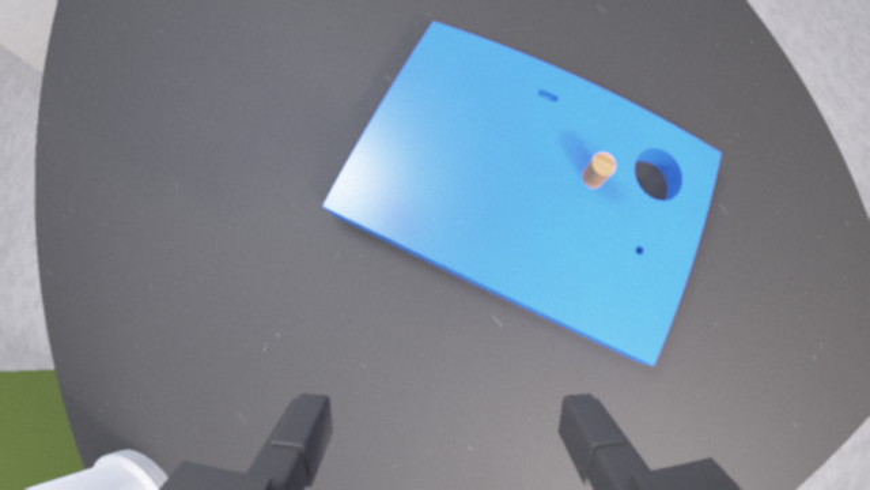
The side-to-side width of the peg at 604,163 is 13 mm.
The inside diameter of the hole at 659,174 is 33 mm.
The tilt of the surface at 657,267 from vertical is 90°.
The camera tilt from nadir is 11°.
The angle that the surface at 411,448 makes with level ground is 0°.
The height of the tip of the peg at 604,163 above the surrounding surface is 22 mm.
